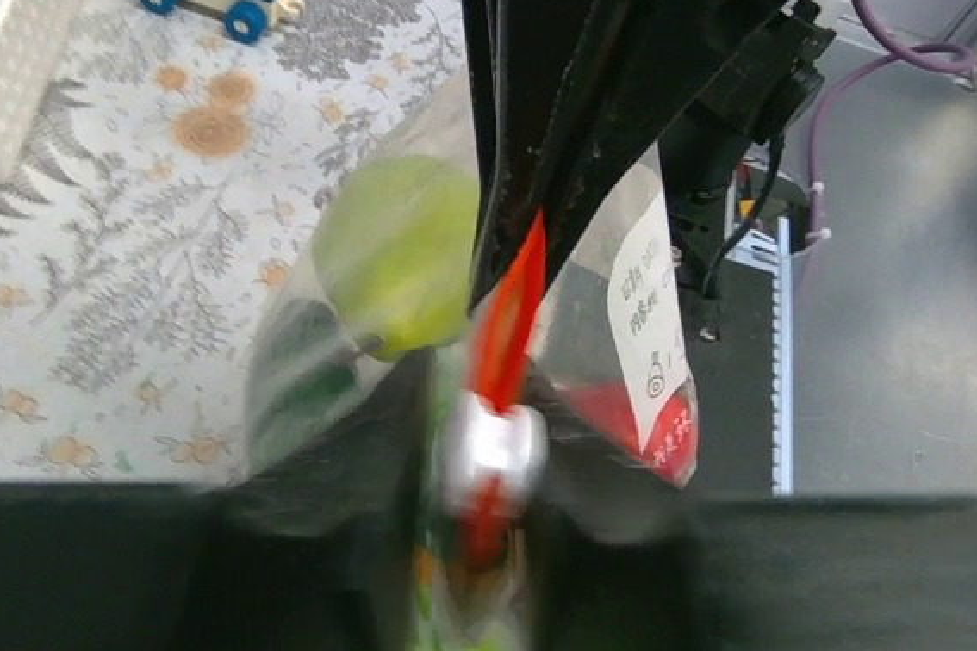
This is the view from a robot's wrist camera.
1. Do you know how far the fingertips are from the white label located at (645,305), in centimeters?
About 7.2 centimeters
